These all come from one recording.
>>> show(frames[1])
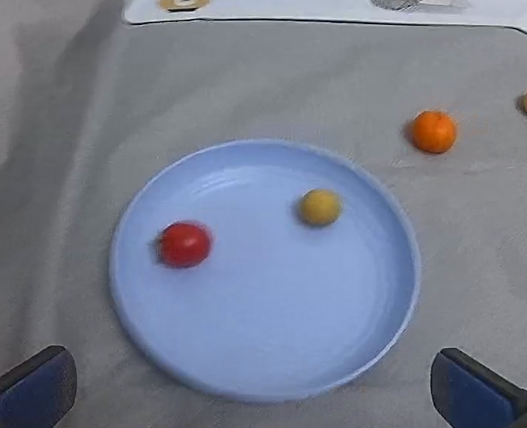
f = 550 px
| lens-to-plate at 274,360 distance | 13 in. |
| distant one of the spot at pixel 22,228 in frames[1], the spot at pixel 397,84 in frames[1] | The spot at pixel 397,84 in frames[1]. |
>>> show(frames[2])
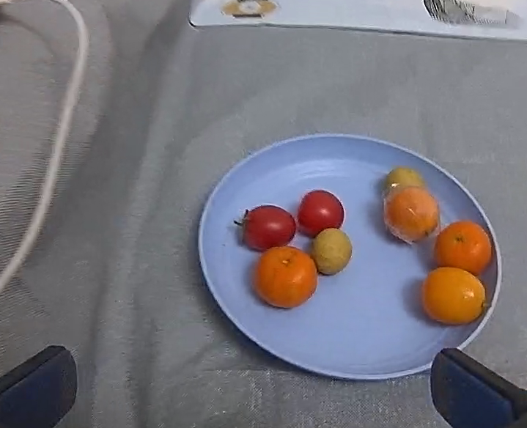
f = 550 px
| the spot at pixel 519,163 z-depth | 17 in. |
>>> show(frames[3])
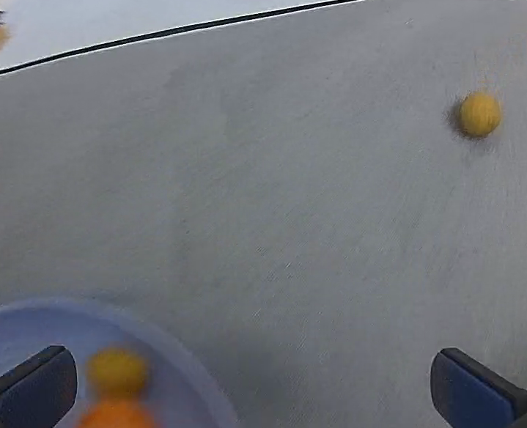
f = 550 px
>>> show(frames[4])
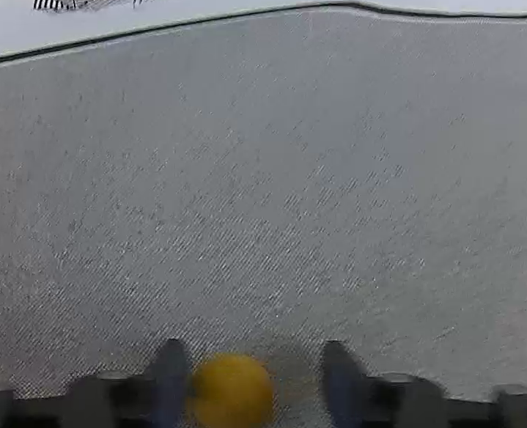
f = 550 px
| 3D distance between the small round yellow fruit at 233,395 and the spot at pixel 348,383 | 2 in. |
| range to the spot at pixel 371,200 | 8 in. |
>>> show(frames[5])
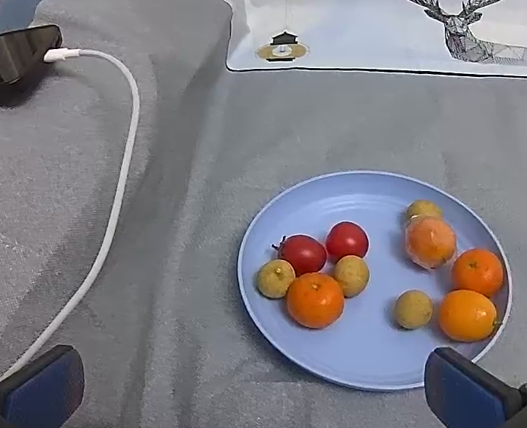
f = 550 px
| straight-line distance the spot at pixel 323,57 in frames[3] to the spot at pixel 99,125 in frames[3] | 6 in. |
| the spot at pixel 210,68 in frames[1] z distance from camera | 20 in. |
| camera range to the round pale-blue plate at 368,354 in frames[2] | 12 in. |
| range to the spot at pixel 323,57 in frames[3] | 14 in. |
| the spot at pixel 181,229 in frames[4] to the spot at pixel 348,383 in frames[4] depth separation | 4 in. |
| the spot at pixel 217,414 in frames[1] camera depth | 12 in. |
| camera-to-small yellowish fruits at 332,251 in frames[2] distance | 13 in. |
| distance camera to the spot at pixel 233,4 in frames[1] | 22 in. |
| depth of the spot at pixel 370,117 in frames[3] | 13 in. |
